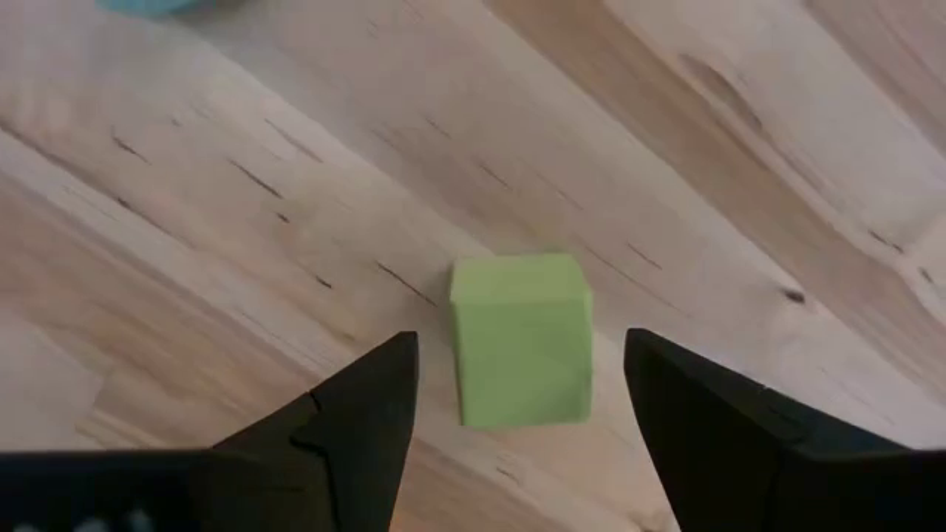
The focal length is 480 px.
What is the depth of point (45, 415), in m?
0.138
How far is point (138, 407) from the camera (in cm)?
13.8
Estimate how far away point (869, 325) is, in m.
0.135
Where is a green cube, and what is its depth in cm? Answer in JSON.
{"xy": [519, 340], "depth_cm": 10.0}
